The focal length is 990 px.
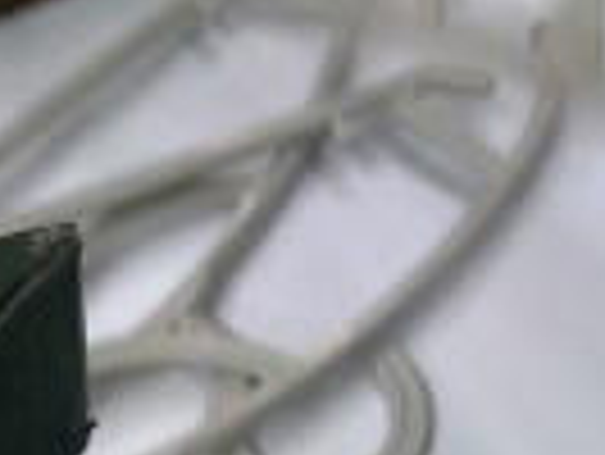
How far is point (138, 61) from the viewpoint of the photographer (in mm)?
405

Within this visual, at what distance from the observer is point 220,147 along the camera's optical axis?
349mm

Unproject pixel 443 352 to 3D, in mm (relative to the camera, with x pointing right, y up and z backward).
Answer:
(44, -38, -304)

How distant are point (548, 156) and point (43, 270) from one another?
0.945 ft

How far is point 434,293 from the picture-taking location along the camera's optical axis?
1.045 feet

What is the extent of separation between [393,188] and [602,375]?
0.099m

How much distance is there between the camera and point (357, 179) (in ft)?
1.157

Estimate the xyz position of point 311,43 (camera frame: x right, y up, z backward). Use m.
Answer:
(0.004, 0.075, -0.403)

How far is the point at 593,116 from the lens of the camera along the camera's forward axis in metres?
0.362

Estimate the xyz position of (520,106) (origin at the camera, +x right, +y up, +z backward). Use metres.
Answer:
(0.083, 0.046, -0.370)

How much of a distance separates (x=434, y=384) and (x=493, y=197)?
70 millimetres

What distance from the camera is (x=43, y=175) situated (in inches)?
14.50

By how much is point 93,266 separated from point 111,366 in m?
0.047

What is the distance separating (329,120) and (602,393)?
13.2 centimetres

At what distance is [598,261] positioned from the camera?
32.0 cm

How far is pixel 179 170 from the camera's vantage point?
0.346 m

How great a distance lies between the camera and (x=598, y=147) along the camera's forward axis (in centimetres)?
35.2
